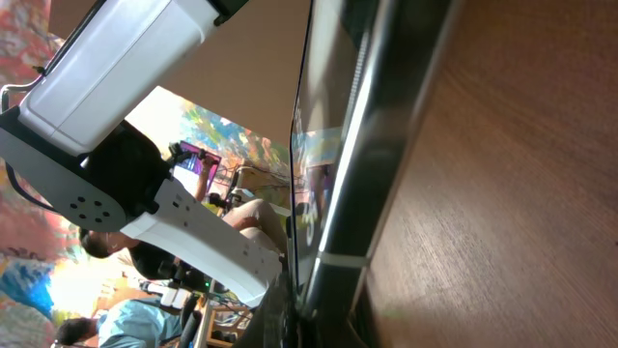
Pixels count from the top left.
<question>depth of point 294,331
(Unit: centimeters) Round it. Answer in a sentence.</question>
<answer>The range from the camera to point 294,331 is 7 cm.</answer>
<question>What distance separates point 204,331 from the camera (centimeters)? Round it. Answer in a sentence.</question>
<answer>Seen from the camera, point 204,331 lies at a depth of 149 cm.</answer>
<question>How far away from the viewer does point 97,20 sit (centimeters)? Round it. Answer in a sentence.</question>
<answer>In camera coordinates, point 97,20 has a depth of 21 cm.</answer>
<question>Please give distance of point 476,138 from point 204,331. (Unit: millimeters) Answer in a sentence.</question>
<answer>Taking depth into account, point 476,138 and point 204,331 are 1522 mm apart.</answer>
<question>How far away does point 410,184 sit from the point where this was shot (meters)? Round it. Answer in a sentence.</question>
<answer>Measured from the camera, point 410,184 is 0.50 m away.</answer>
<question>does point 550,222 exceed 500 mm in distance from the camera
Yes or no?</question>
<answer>no</answer>
